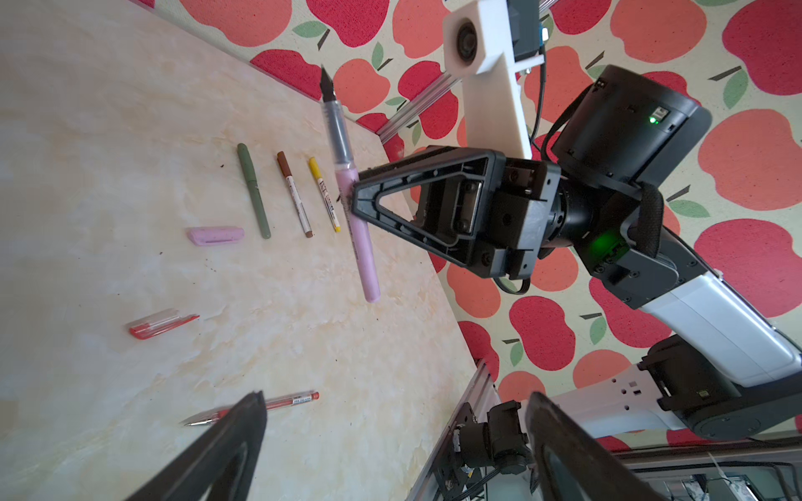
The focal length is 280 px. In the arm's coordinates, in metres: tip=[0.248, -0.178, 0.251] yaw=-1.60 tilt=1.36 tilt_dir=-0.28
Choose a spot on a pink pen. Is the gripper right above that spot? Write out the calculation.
Pink pen: at (366, 260)
Spot straight below the gripper: (140, 485)
Offset right in the picture ~ 0.005 m
Offset up in the picture ~ 0.080 m
Picture right, in the arm's axes = (cos(yaw), sin(yaw)) = (cos(-1.60), sin(-1.60)) = (-0.029, -1.000)
Picture up, in the arm's axes = (-sin(yaw), cos(yaw)) = (1.000, -0.029)
Move = offset right * picture right + offset up * picture up = 0.005 * (-0.029, -1.000) + 0.080 * (1.000, -0.029) = (0.080, -0.007) m
Target = tip + move = (0.248, -0.178) + (0.080, -0.007) = (0.328, -0.185) m
Length of the move = sqrt(0.080**2 + (-0.007)**2) = 0.080 m
Lined up (within 0.02 m)? 0.080 >= 0.02, so no
